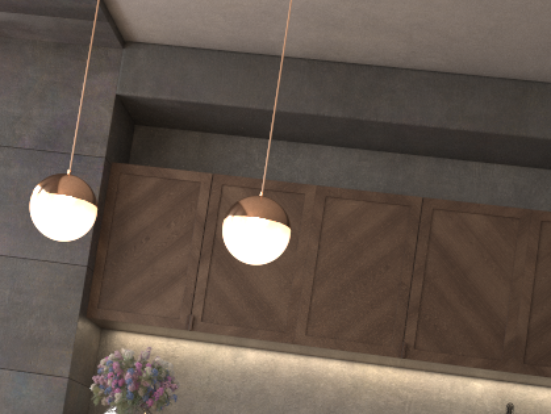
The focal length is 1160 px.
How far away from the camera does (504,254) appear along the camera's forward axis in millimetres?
6099

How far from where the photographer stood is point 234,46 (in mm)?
6325

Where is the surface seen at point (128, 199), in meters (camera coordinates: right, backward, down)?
(-0.80, -6.37, -0.04)

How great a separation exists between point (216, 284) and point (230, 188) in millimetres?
529

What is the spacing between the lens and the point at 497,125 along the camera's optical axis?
6139 mm

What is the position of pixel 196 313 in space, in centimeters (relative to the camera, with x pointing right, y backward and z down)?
(-42, -616, 56)

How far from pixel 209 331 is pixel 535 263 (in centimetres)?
173

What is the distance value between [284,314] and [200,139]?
4.11ft

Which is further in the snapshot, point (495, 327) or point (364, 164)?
point (364, 164)

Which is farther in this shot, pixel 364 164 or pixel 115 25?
pixel 364 164

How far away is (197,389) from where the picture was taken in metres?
6.40

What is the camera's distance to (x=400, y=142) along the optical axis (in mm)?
6478

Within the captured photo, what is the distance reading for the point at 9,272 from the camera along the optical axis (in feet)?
20.2

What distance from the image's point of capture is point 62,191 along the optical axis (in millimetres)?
4074

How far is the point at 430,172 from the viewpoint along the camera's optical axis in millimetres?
6609

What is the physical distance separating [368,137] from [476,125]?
621 millimetres

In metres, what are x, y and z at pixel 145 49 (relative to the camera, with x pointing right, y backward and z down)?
(-0.70, -6.44, -0.84)

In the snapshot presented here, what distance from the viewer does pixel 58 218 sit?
4.07 meters

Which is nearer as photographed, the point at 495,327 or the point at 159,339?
the point at 495,327

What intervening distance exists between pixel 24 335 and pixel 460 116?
2.55 metres

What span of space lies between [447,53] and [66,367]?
8.25 ft
